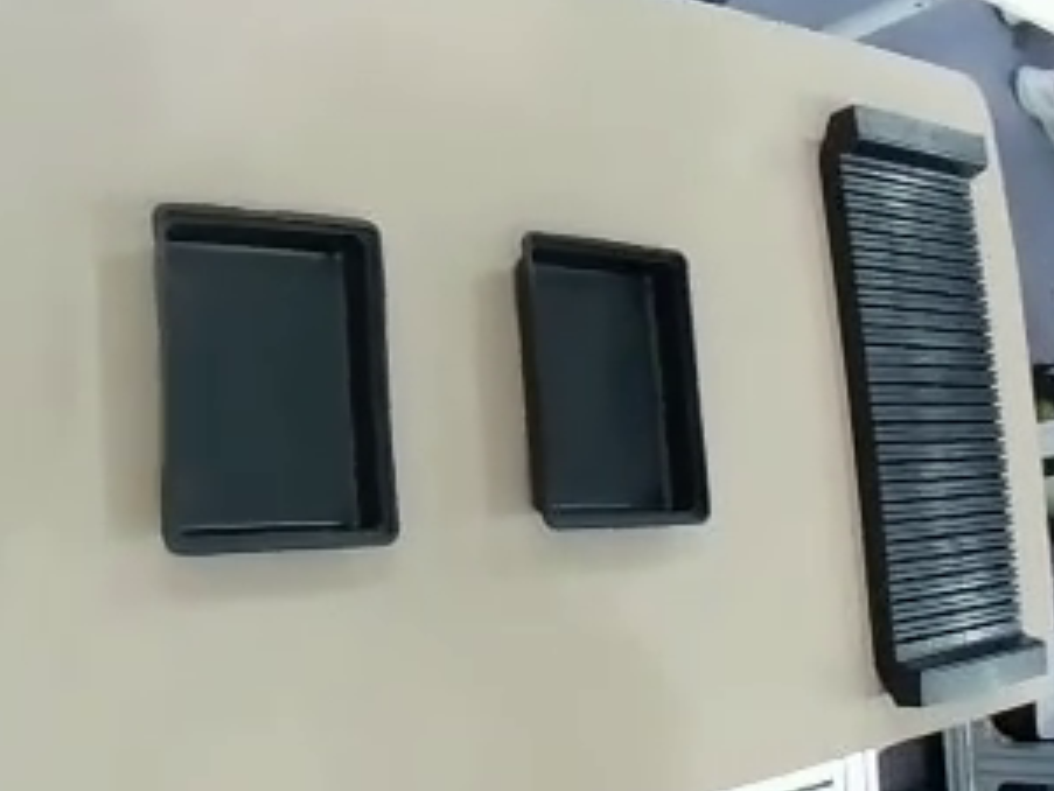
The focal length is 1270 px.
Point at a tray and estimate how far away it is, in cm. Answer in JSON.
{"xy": [271, 295], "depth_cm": 71.4}
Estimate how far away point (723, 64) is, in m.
0.925
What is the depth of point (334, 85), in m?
0.743
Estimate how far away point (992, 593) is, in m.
1.030
